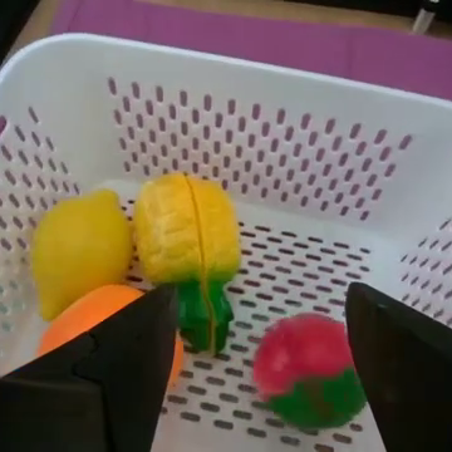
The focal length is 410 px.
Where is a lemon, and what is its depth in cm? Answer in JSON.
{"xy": [82, 234], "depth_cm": 16.4}
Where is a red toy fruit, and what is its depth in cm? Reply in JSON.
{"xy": [305, 377], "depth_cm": 14.5}
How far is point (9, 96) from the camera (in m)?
0.150
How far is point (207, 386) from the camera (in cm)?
17.3
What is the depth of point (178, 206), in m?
0.169
